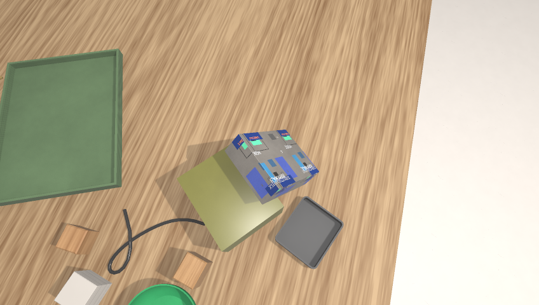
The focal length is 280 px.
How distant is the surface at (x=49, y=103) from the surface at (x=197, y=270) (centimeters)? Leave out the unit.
34.7
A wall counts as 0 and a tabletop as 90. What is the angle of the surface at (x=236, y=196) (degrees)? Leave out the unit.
90
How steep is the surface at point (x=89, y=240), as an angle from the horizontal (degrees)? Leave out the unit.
90
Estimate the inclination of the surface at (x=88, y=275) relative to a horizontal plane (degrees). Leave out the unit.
90
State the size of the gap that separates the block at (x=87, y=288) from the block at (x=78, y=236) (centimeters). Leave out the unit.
1.9
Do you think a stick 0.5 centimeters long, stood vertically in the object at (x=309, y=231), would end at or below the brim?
yes
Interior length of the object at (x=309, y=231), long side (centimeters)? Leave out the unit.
6.7
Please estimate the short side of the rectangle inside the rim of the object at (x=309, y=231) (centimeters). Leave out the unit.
5.9
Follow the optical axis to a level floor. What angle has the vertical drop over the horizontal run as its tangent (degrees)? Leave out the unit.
70
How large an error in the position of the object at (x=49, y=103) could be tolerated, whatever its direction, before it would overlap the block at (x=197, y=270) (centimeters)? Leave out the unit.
13.8
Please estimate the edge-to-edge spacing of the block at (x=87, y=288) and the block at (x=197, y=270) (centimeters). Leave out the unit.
8.5
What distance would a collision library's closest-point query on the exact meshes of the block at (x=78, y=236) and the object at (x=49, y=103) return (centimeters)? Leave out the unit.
4.4
